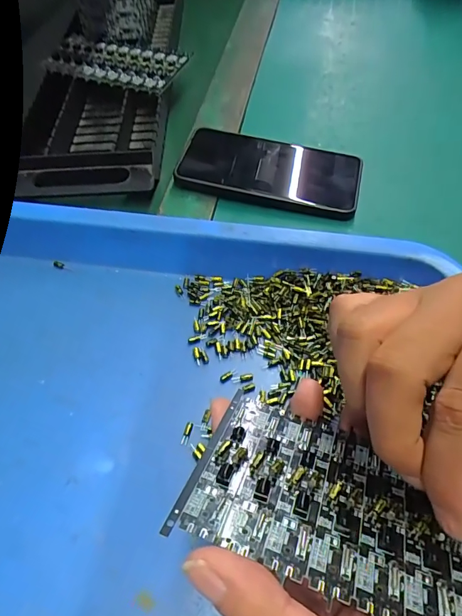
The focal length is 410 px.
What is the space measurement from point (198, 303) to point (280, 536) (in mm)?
180

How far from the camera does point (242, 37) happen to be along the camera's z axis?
1.694ft

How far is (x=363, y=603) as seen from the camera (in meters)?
0.134

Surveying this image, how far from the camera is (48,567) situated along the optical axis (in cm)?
21.2

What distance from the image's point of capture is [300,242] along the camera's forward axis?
29.1cm

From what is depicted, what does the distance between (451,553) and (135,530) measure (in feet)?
0.501

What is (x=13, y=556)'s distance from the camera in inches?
8.50

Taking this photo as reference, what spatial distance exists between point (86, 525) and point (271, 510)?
0.121 metres

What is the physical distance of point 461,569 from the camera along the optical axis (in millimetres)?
147

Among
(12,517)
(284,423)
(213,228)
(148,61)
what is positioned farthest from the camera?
(148,61)

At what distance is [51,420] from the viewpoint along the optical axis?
0.254 metres

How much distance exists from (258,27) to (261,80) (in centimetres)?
13.7

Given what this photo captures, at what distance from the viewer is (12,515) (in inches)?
8.97

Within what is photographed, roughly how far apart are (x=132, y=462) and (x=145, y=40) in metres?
0.493

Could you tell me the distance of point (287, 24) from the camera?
518mm

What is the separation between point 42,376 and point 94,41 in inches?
16.13

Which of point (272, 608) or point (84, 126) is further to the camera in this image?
point (84, 126)

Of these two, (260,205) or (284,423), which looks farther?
(260,205)

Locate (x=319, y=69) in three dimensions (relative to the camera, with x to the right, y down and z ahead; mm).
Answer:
(102, -276, 478)

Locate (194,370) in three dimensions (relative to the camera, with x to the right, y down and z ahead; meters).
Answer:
(-0.024, 0.041, 0.271)

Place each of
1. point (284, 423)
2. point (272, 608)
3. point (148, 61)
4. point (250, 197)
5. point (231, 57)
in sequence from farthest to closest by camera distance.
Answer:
1. point (231, 57)
2. point (148, 61)
3. point (250, 197)
4. point (284, 423)
5. point (272, 608)

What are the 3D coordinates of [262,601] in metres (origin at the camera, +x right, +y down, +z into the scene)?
(0.010, 0.088, 0.124)

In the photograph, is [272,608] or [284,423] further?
[284,423]
